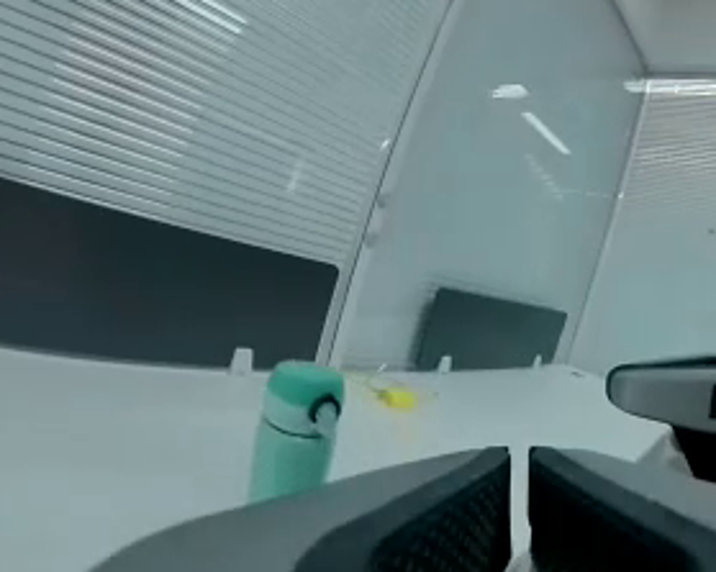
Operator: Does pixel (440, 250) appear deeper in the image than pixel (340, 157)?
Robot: Yes.
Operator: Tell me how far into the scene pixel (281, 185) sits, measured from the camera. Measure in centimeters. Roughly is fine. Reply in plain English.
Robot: The depth of pixel (281, 185) is 78 centimetres.
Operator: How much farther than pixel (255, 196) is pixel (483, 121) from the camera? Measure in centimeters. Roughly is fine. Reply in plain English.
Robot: Compared with pixel (255, 196), pixel (483, 121) is farther from the lens by 23 centimetres.
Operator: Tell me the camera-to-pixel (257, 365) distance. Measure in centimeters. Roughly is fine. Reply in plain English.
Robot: Pixel (257, 365) is at a depth of 81 centimetres.
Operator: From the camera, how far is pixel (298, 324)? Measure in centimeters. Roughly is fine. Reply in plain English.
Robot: Measured from the camera, pixel (298, 324) is 84 centimetres away.
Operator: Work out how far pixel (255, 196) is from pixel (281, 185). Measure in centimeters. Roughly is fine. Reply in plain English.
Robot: The vector from pixel (255, 196) to pixel (281, 185) has a length of 5 centimetres.
